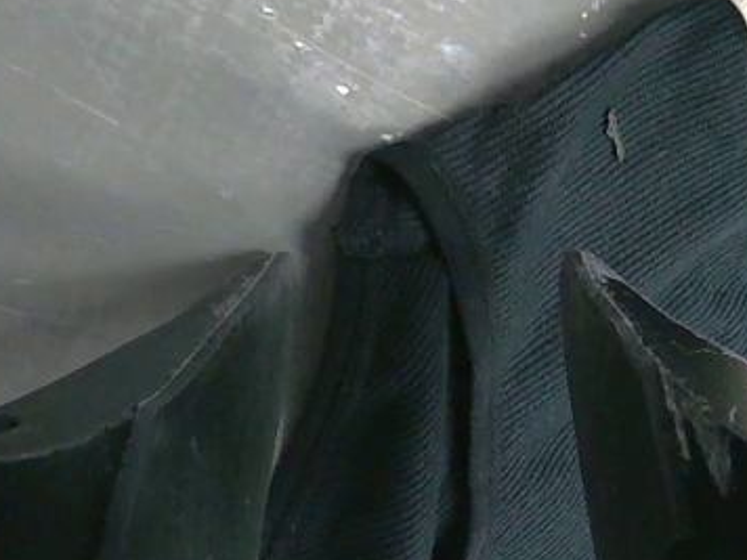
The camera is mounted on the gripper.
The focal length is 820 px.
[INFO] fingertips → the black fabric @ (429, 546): 5.9 cm.
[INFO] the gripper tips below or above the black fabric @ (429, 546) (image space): Above.
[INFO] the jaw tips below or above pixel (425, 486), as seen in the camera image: Above.
